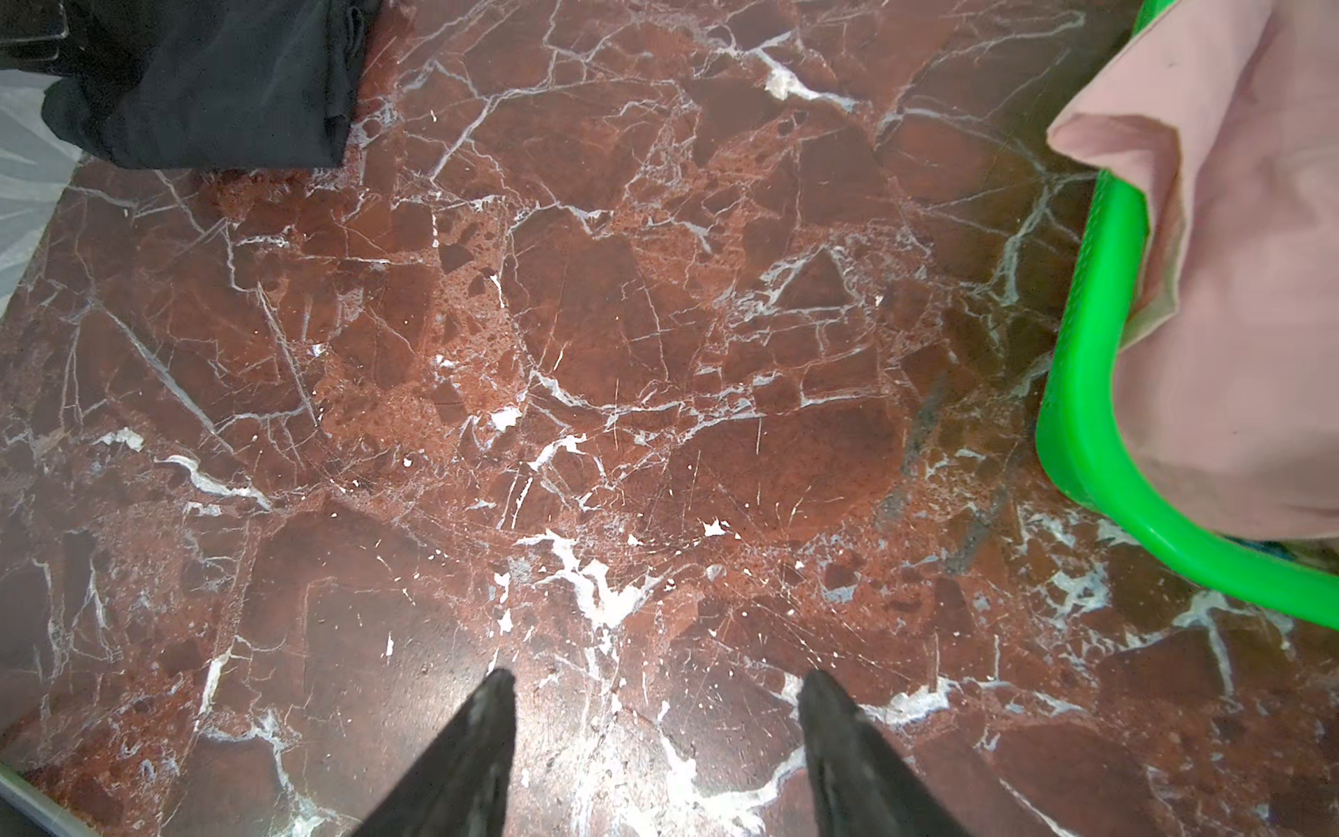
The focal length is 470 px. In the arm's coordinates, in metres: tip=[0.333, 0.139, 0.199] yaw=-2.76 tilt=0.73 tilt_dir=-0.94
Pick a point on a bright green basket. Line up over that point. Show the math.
Bright green basket: pixel (1086, 407)
Where the gripper would land: (718, 593)
Offset right in the picture ≈ 0.143 m
Offset up in the picture ≈ 0.071 m
Picture right, in the arm's axes = (cos(yaw), sin(yaw)) = (cos(-2.76), sin(-2.76)) = (-0.928, -0.372)
Picture up, in the arm's axes = (-sin(yaw), cos(yaw)) = (0.372, -0.928)
Move = offset right × picture right + offset up × picture up = 0.143 × (-0.928, -0.372) + 0.071 × (0.372, -0.928) = (-0.106, -0.119) m
New position = tip + move = (0.333, 0.139) + (-0.106, -0.119) = (0.227, 0.020) m
Distance to move = √((-0.106)² + (-0.119)²) = 0.159 m
Lined up before the move (within 0.02 m)? 0.159 ≥ 0.02, so no
